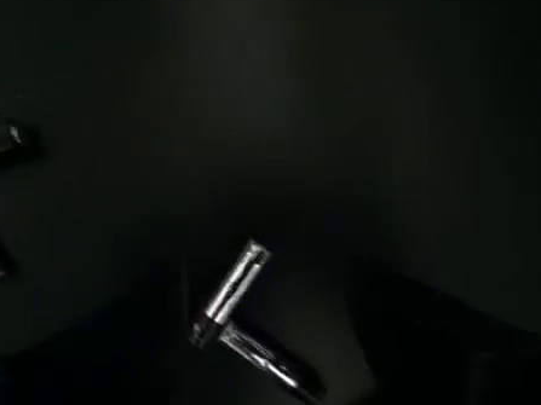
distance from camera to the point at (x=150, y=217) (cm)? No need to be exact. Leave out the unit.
15
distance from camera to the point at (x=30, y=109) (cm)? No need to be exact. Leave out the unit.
14
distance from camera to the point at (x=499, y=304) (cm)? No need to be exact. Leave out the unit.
15
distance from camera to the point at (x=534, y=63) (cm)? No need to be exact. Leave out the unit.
15
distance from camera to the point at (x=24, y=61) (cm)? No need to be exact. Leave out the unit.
14
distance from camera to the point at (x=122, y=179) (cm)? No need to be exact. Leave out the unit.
15
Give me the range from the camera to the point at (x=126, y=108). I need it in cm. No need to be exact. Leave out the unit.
15
